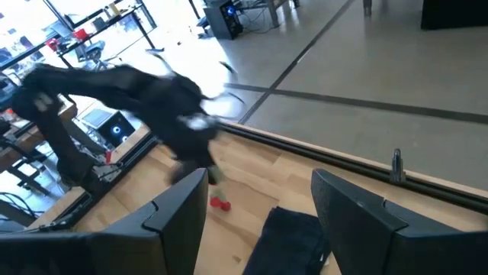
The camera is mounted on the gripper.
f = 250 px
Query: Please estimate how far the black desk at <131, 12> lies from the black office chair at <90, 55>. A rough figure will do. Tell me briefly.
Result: Straight line: 43 in.
